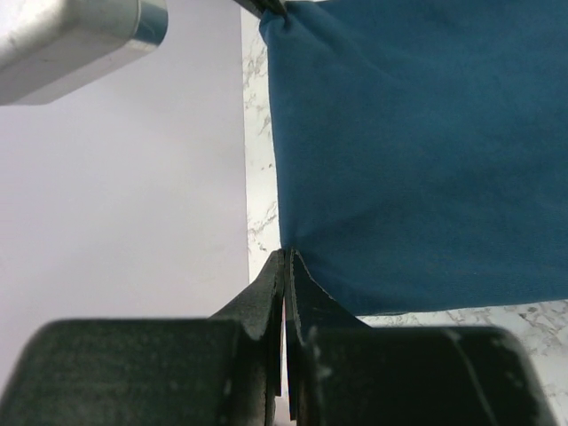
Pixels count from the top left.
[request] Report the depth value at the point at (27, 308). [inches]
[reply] 17.1 in.
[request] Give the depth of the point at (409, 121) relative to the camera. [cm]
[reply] 19.3 cm.
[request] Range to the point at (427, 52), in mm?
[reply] 204 mm.
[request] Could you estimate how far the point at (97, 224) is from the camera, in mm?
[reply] 481 mm.
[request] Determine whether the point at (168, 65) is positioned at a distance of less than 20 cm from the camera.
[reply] No.
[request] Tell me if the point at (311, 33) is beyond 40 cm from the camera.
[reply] No.
